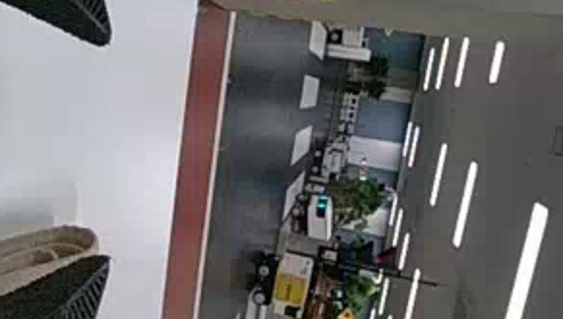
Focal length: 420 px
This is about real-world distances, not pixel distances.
Going straight from point (175,138) to point (273,39) covers 12.9 feet.
Looking through the camera, point (180,250) is about 9.6 feet away.
Measured from the camera, point (304,260) is 18.3 feet away.
In the real scene, point (494,57) and point (304,260) are separated by 12.9 feet, point to point.
The actual distance between point (180,250) and point (542,217) is close to 10.0 feet.
Between point (494,57) and point (542,217), the object deeper in the scene is point (494,57).
Comparing point (273,39) and point (175,138), the smaller distance from the camera belongs to point (175,138).
